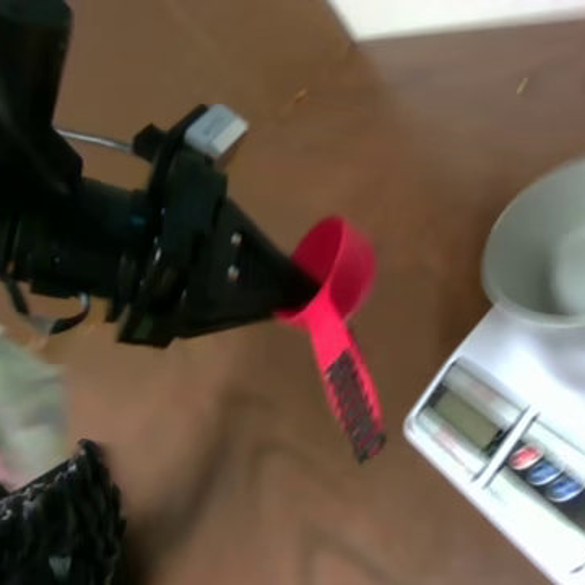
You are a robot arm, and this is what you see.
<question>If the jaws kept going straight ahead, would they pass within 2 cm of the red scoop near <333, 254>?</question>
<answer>no</answer>
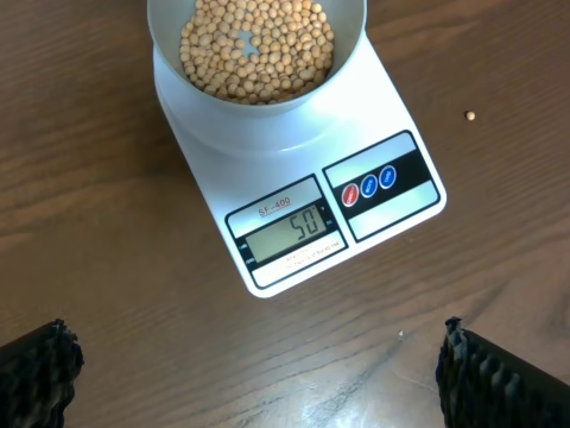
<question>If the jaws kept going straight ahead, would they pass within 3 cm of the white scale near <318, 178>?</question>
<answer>no</answer>
